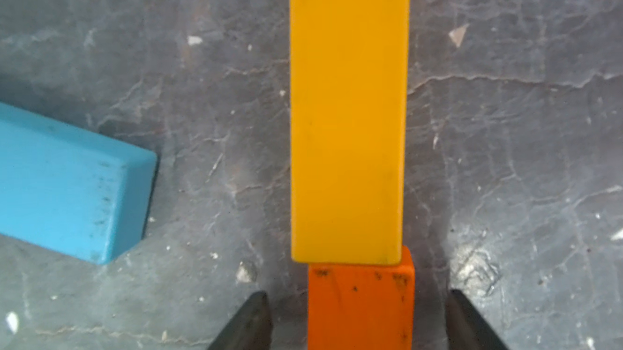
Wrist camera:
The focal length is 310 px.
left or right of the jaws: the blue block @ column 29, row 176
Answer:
left
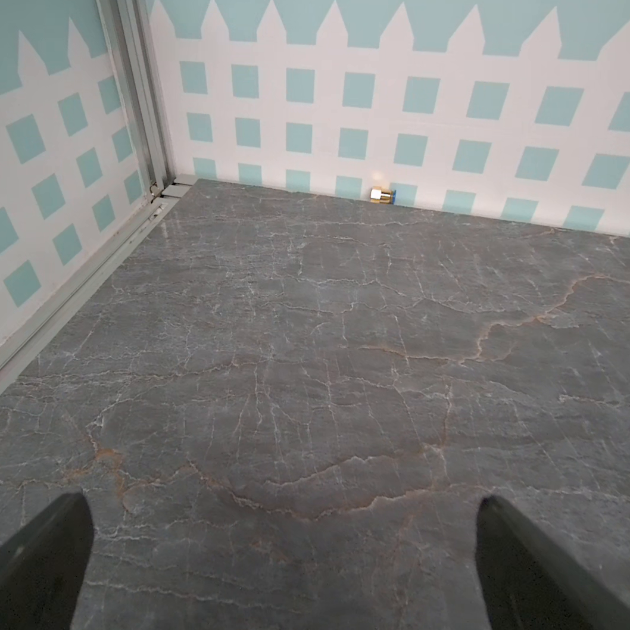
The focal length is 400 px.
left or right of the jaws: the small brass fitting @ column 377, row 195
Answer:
right
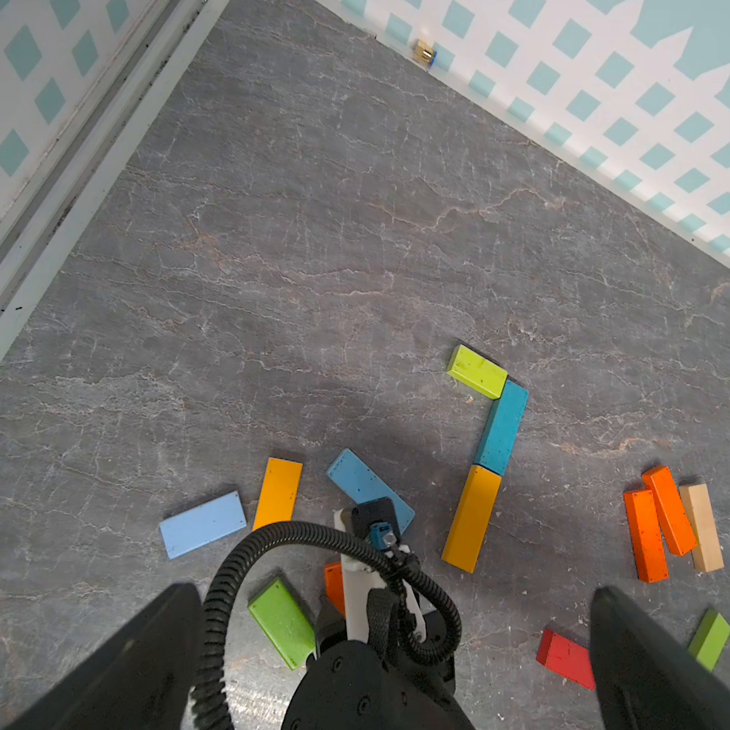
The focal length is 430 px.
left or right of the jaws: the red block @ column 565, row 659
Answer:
right
